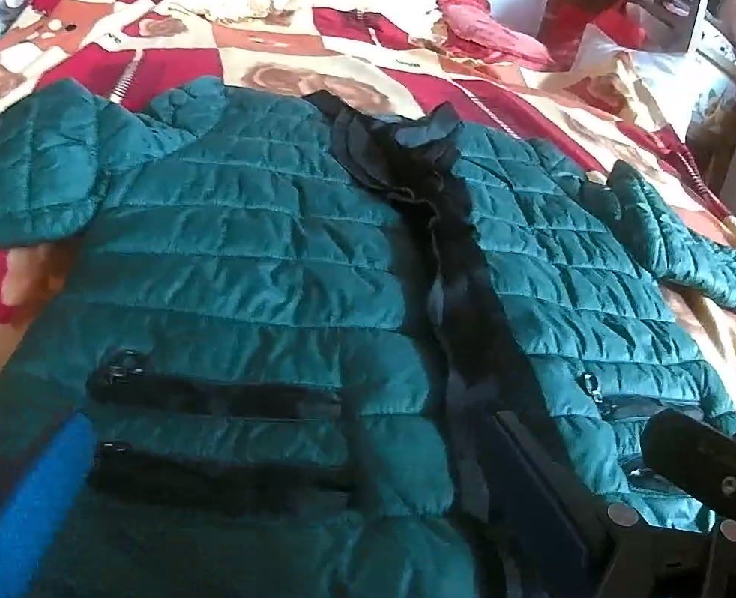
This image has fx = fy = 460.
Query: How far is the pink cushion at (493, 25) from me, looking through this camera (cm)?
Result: I'd estimate 106 centimetres.
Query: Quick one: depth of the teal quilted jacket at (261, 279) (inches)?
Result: It's roughly 9 inches from the lens.
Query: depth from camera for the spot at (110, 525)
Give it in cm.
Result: Roughly 13 centimetres.
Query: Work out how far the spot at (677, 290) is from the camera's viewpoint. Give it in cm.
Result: It's about 41 centimetres away.
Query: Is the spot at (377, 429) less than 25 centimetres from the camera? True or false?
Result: True
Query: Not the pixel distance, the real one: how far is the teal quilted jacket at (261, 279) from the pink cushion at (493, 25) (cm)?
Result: Somewhere around 117 centimetres.
